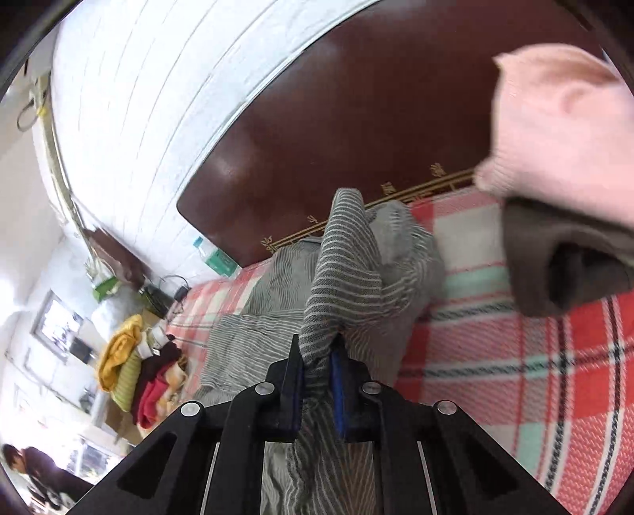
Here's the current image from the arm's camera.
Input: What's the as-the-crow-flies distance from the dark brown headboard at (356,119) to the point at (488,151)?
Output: ~16.0 centimetres.
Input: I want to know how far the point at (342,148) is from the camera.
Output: ~28.3 centimetres.
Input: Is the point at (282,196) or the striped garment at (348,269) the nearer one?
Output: The striped garment at (348,269).
